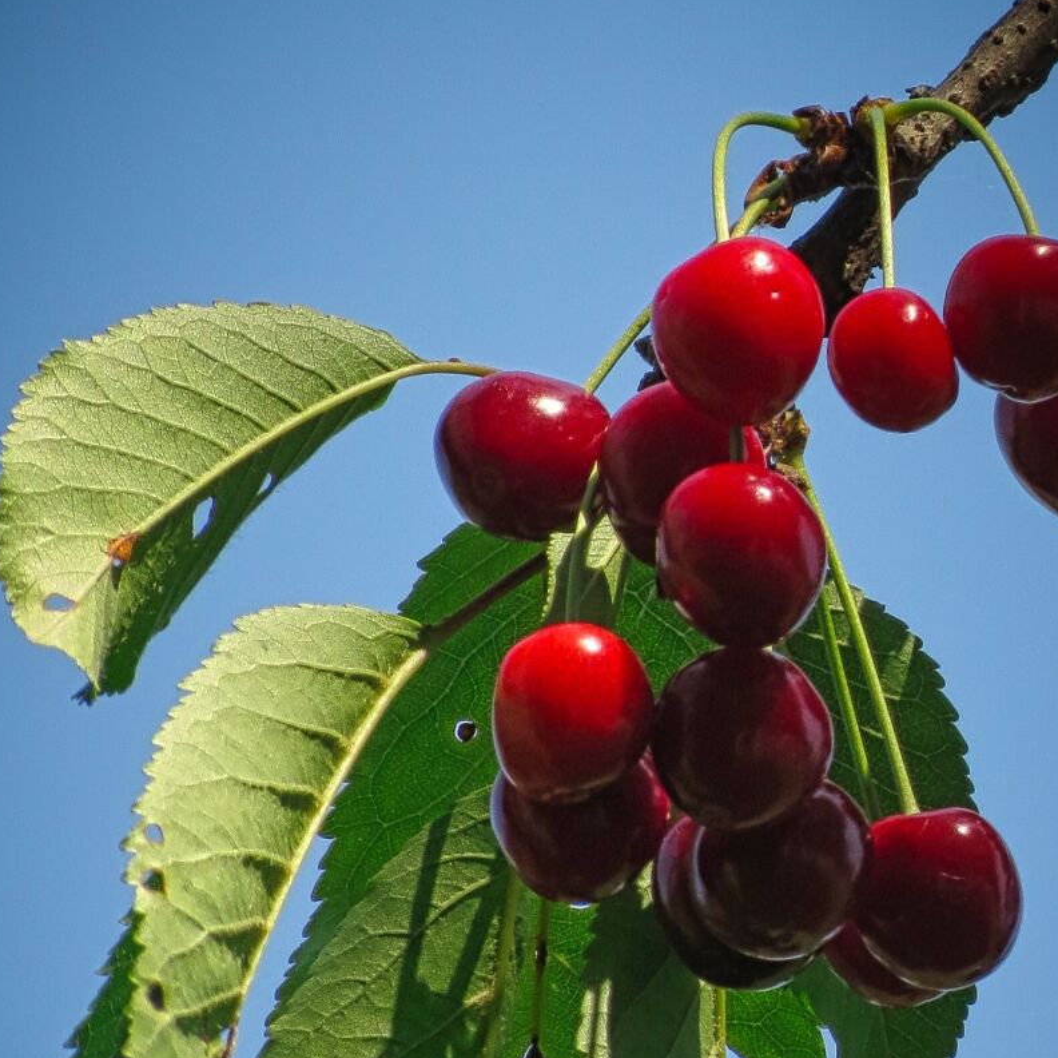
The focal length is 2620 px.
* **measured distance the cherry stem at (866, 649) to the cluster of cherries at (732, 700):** 1.3in
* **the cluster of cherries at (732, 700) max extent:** 2.9in
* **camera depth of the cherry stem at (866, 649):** 11.5in
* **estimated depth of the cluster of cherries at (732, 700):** 10.4in
